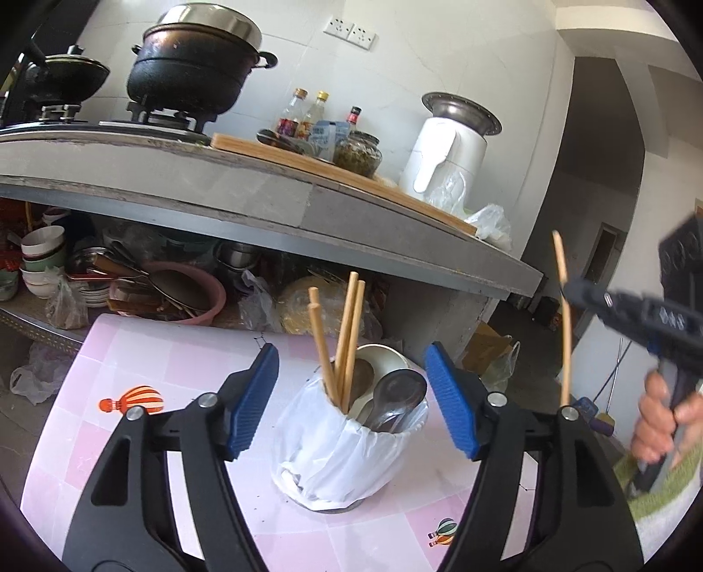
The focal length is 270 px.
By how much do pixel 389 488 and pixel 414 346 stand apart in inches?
15.97

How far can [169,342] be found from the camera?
1.138 ft

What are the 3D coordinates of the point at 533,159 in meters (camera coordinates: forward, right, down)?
(1.116, 0.975, -0.650)

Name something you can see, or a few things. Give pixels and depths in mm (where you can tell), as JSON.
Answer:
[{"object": "single chopstick", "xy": [564, 326]}, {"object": "pink tabletop", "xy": [145, 365], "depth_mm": 285}, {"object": "spoon", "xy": [395, 396], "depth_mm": 228}, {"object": "utensil holder", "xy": [347, 445], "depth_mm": 165}]

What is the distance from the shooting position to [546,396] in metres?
1.615

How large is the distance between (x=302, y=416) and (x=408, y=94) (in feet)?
3.324

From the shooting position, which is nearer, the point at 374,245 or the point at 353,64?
the point at 374,245

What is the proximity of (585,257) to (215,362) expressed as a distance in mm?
5134

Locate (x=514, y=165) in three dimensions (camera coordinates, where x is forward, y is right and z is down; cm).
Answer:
(108.8, 80.6, -57.0)

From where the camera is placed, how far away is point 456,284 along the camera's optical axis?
521 mm

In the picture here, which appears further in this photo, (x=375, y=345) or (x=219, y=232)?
(x=219, y=232)

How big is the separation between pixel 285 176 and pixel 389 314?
56.5cm

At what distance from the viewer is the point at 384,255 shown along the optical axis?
1.254 feet

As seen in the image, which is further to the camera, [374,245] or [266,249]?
[266,249]

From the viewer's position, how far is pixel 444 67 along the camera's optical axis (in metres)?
0.774

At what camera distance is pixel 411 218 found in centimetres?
37.3

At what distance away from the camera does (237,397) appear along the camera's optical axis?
7.6cm

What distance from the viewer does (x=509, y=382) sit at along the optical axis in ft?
5.519
